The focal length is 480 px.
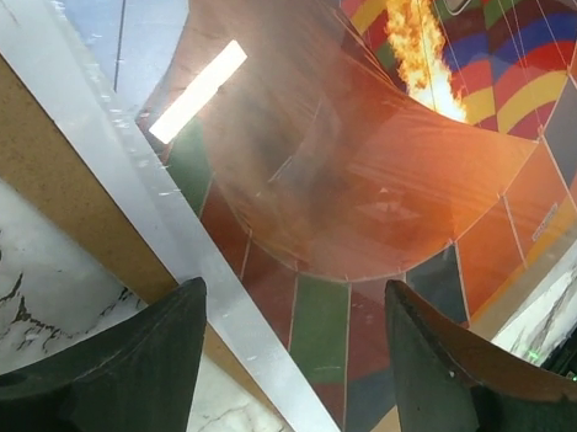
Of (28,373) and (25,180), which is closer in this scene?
(28,373)

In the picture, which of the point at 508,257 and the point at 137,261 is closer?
the point at 137,261

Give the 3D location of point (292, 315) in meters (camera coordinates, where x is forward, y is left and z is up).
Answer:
(0.182, -0.002, -0.038)

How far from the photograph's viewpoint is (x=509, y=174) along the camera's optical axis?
22.7cm

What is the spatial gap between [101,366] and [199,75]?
0.081 meters

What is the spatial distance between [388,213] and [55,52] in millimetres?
126

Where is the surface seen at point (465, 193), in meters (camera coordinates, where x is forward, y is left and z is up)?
(0.213, -0.080, 0.010)

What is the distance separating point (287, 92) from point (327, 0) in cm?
2.9

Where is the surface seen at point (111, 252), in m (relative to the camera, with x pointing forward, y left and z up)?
(0.138, 0.050, -0.010)

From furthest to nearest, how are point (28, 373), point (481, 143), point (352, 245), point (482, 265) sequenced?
1. point (482, 265)
2. point (481, 143)
3. point (352, 245)
4. point (28, 373)

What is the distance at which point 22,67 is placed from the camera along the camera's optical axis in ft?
0.365

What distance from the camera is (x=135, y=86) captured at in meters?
0.125

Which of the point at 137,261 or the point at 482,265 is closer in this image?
the point at 137,261

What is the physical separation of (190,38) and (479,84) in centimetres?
12.2

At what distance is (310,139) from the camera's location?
0.158 meters

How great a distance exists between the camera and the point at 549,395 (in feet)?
0.195

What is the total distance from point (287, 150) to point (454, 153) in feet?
0.273

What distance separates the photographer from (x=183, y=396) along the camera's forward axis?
0.124 m

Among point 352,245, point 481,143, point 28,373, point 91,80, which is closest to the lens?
point 28,373

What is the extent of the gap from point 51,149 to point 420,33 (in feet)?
0.405

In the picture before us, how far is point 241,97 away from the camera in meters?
0.141

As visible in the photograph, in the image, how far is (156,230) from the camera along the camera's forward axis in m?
0.142

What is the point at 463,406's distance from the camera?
0.067 m
